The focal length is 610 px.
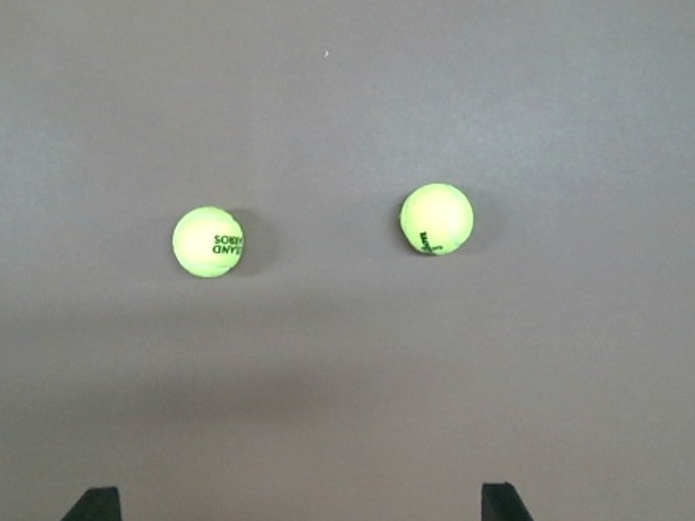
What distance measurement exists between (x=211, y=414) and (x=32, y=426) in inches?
7.81

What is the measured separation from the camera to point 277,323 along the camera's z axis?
0.634 m

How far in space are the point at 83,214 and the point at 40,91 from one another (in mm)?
132

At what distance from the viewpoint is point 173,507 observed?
25.78 inches

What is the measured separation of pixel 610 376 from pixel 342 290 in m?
0.288

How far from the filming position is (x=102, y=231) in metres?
0.633

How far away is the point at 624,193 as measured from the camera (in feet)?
1.998

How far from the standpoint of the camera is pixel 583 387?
627 millimetres

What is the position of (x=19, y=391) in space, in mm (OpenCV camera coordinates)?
(-353, 142, 651)

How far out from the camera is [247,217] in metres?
0.626

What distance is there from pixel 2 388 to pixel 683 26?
0.789 metres

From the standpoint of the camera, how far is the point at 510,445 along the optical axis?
0.635m

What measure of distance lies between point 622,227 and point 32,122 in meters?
0.608

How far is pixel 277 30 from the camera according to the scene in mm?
610

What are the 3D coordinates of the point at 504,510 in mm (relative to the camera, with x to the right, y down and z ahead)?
(34, 55, 133)

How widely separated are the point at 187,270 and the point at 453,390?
0.989 feet

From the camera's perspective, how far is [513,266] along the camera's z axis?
619 mm

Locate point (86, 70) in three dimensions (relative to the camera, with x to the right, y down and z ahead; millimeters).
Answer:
(-265, -193, 619)
